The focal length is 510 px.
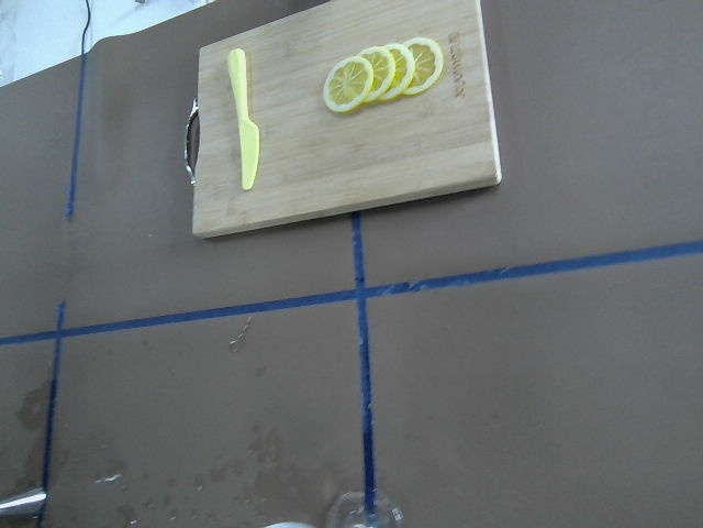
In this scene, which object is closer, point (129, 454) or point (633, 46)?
point (633, 46)

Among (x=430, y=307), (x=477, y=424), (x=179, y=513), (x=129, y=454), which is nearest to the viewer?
(x=477, y=424)

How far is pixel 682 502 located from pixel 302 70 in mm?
514

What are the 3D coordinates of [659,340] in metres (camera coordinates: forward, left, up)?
(0.388, -0.235, -0.060)

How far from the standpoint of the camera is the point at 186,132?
2.022ft

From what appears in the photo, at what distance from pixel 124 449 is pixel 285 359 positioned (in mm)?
217

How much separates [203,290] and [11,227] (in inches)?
13.99

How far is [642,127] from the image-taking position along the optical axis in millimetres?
425

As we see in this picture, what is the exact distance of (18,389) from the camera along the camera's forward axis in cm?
63.5

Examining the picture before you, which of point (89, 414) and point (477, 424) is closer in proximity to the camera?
point (477, 424)

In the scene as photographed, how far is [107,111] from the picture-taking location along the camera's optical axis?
0.682 meters

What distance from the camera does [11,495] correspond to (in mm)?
601

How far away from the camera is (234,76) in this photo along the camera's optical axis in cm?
57.6

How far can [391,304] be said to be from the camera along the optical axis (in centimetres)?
47.5

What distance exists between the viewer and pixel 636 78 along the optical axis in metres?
0.435

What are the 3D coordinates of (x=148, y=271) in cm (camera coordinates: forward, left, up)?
(59.5, 23.9, -1.0)

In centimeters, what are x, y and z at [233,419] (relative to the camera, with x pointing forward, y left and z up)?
(51.1, 12.0, -15.8)

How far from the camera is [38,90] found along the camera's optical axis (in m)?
0.751

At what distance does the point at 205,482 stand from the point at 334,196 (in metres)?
0.313

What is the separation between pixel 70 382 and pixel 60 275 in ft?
0.456

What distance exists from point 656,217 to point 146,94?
600 millimetres

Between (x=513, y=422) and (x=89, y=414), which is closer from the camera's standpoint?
(x=513, y=422)

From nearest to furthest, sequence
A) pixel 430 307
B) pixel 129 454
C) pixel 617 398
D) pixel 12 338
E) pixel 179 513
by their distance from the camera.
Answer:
pixel 617 398 < pixel 430 307 < pixel 179 513 < pixel 129 454 < pixel 12 338
